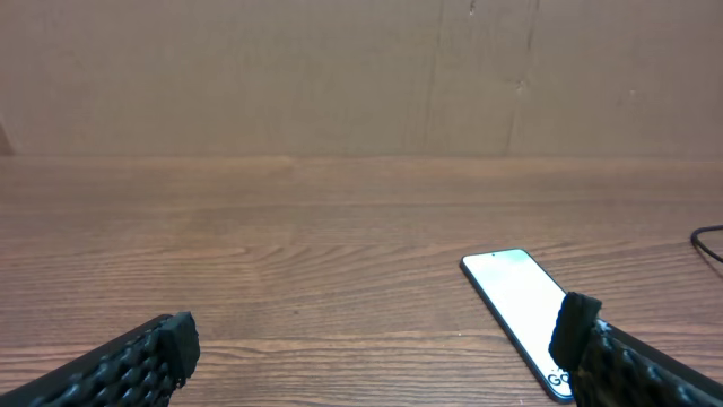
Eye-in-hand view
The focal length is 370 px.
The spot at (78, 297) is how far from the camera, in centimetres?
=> Depth: 32.8 centimetres.
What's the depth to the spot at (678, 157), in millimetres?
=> The camera is 646 millimetres from the spot at (678, 157).
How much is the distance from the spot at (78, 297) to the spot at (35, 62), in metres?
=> Roughly 0.422 metres in a straight line.
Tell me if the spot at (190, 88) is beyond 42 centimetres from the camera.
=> yes
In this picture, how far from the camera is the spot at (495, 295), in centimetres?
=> Depth: 33.4 centimetres.
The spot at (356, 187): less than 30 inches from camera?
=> yes
